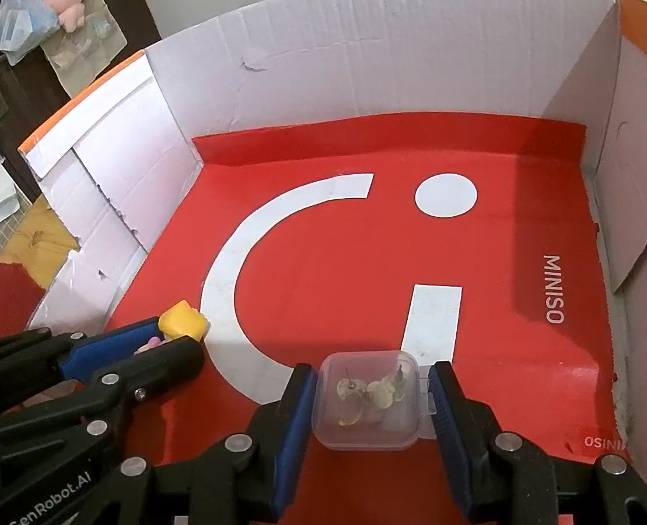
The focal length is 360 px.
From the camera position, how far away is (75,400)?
3.59 inches

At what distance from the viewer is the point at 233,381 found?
14.5 cm

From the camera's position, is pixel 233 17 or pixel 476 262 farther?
pixel 233 17

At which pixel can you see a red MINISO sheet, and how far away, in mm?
[490, 272], 143 mm

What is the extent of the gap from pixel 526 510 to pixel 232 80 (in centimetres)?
24.4

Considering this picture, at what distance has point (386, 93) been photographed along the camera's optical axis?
182mm

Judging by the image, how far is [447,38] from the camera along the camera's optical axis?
14.6 cm

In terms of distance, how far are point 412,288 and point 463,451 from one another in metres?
0.09

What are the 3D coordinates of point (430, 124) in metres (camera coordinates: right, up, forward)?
(0.058, 0.078, 0.185)

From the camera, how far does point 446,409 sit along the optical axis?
8.4cm

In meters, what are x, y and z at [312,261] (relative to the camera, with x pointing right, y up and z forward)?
(-0.005, 0.001, 0.177)

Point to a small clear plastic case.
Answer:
(370, 407)

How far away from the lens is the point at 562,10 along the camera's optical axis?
0.11 metres

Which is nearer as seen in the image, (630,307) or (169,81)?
(630,307)

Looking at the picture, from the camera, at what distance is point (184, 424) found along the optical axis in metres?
0.14

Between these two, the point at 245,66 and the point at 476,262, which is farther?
the point at 245,66

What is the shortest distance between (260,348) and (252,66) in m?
0.16

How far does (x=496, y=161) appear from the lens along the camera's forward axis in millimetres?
179

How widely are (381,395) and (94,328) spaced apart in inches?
7.00
